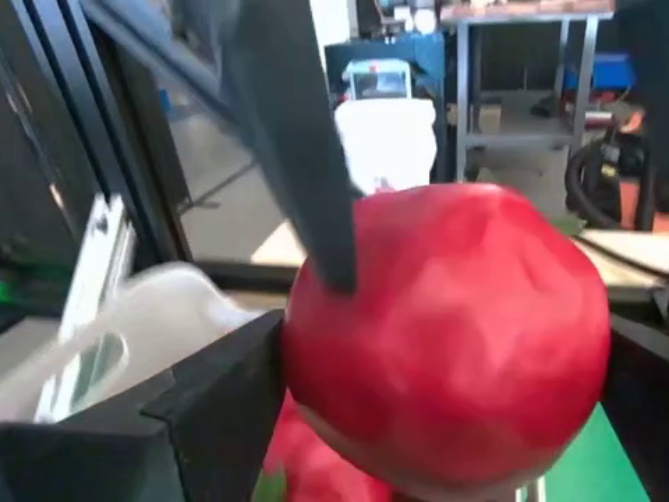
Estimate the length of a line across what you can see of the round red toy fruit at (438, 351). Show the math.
Real span: about 5.9 cm
Edge pixels: (348, 458), (548, 223)
Span in pixels = sqrt((548 - 348)^2 + (458 - 223)^2) = 309 px
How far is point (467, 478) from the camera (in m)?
0.080
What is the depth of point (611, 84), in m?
3.321
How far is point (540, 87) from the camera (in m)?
3.097
